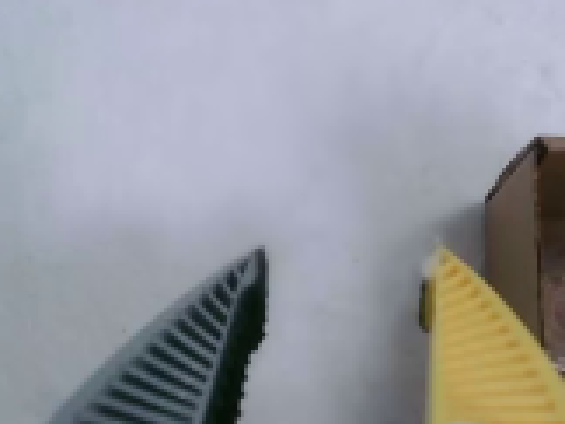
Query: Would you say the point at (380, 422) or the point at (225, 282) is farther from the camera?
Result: point at (380, 422)
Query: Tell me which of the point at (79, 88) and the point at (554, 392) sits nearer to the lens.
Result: point at (554, 392)
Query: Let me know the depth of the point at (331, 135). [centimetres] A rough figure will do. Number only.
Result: 21
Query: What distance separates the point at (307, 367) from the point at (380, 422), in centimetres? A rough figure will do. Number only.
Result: 3
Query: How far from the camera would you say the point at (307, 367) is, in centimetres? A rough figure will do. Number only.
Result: 19
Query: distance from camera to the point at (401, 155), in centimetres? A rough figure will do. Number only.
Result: 21
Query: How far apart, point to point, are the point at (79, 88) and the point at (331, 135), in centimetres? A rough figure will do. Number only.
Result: 10
